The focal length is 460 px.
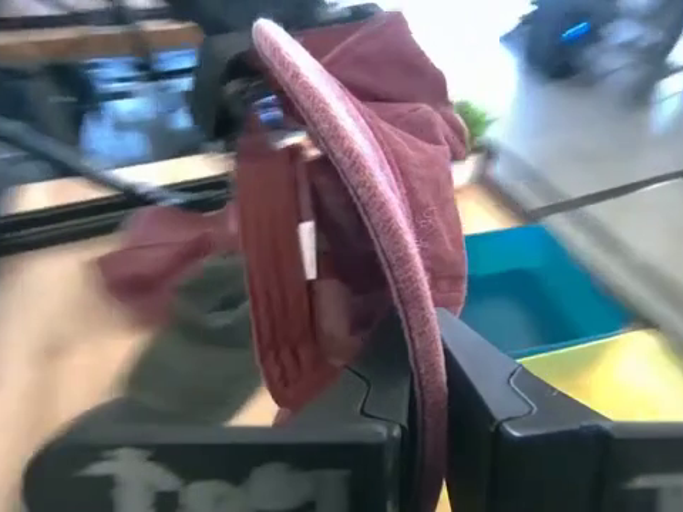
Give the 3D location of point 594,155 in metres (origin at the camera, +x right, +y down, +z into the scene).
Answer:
(1.431, -0.569, 2.490)

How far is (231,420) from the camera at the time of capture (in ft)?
1.552

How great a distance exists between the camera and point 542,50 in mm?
3355

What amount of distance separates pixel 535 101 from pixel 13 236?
3138mm

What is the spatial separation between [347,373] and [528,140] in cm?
289.7

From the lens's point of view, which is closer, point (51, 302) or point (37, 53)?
point (51, 302)

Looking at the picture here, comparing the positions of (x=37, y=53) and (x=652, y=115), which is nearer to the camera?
(x=37, y=53)

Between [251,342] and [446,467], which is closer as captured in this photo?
[446,467]

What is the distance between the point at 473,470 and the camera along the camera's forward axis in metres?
0.070

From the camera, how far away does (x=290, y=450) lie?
0.112ft

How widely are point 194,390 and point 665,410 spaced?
48.8 centimetres

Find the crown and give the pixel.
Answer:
(430, 178)

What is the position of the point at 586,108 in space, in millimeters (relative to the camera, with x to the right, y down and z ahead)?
(1646, -988, 2950)

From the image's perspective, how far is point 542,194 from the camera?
223.6 cm

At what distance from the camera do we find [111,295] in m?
0.578

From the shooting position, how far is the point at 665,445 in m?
0.032

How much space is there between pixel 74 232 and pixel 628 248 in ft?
6.845

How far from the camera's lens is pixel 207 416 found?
1.536ft
